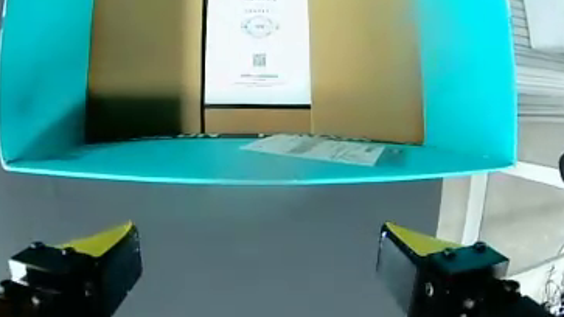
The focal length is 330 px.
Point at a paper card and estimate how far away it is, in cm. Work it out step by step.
Location: (257, 56)
Edges: (205, 34), (308, 34)
Size in the image = 308 - 205 = 103 px
Physical size ≈ 11.1 cm
Distance = focal length × physical size / size in the image = 330 × 11.1 / 103 = 35.6 cm
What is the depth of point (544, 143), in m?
0.951
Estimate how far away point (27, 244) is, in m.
0.346
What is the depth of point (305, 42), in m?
0.346
